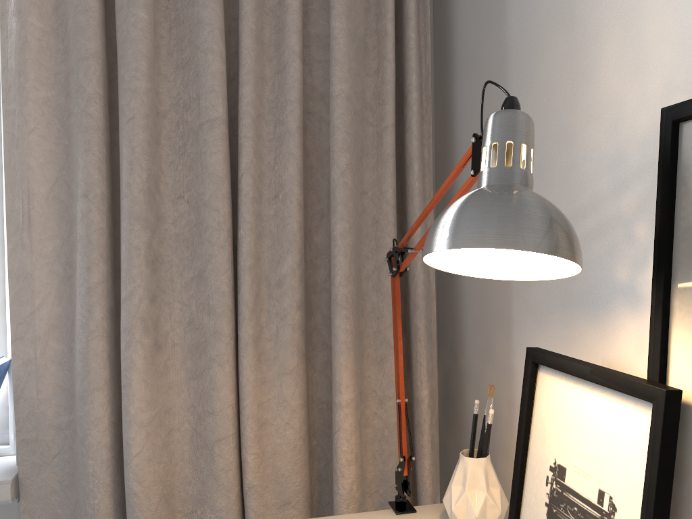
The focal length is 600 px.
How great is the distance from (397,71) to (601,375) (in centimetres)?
85

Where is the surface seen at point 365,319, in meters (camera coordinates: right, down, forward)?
(0.04, 0.13, 1.23)

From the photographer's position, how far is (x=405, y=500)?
3.59 feet

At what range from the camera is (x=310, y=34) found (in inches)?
50.0

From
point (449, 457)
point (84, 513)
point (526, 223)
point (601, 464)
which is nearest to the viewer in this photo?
point (526, 223)

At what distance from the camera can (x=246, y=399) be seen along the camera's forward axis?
115 centimetres

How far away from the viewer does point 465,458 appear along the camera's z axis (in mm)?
985

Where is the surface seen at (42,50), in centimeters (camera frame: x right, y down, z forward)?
(-57, -39, 112)

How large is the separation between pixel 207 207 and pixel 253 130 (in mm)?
178

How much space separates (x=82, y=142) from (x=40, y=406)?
51cm

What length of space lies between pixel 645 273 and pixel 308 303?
2.28 feet

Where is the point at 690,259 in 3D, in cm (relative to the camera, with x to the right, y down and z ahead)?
(34, 0, 59)

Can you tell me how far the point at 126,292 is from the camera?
43.0 inches

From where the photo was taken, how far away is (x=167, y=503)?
1.13 m

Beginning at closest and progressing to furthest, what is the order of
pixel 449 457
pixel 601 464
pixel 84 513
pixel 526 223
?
pixel 526 223 < pixel 601 464 < pixel 84 513 < pixel 449 457

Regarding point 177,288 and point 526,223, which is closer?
point 526,223

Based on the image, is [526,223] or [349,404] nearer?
[526,223]

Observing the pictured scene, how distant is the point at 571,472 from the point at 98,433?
0.83m

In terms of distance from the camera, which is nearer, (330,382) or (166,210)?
(166,210)

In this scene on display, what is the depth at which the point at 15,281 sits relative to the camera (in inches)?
44.4

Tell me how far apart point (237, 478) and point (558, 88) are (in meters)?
0.90

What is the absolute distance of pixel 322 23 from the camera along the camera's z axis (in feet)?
4.17

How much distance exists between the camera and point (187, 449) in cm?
116
